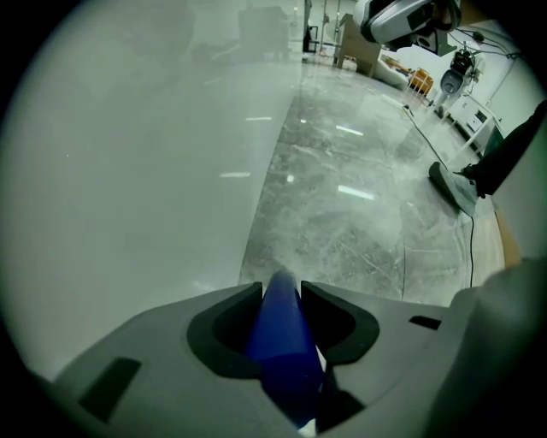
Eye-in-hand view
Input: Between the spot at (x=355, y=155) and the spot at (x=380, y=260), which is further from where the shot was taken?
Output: the spot at (x=355, y=155)
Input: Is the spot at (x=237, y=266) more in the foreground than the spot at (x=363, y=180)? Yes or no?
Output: yes
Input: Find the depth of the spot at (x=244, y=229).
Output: 22.7 centimeters
